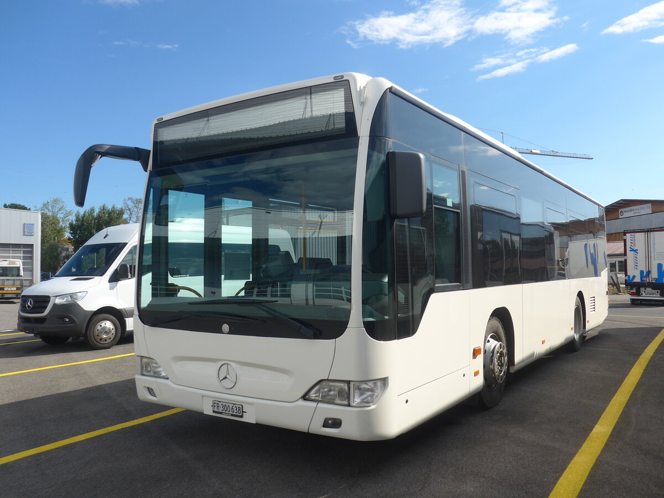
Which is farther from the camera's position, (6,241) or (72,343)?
(6,241)

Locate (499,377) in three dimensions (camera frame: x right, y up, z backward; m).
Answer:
(1.82, -1.39, -5.56)

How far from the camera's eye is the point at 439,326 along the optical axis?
4191mm

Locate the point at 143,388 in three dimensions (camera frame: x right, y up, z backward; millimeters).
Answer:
(-1668, -1229, -4531)

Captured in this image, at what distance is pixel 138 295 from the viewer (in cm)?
460

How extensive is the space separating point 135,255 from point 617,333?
441 inches

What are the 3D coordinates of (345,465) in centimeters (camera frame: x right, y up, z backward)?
(10, -169, -401)

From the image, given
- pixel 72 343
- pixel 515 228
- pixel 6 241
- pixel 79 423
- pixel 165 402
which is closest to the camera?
pixel 165 402

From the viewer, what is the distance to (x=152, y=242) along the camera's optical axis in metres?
4.59

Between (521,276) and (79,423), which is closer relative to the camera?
(79,423)

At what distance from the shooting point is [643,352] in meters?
9.35

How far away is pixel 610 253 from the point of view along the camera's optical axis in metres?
48.2

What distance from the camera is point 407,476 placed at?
3.77 meters

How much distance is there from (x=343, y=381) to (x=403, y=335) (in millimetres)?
546

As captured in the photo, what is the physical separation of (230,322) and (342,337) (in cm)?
97

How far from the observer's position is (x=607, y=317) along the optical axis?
16875mm

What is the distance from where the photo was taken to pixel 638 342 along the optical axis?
10609mm

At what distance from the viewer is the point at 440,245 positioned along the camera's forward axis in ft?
14.2

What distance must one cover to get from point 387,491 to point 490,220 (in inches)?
121

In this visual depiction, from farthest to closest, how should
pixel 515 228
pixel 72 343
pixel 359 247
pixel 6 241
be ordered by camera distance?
pixel 6 241, pixel 72 343, pixel 515 228, pixel 359 247

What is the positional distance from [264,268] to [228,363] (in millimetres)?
797

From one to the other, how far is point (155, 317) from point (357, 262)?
200 centimetres

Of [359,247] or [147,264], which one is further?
[147,264]
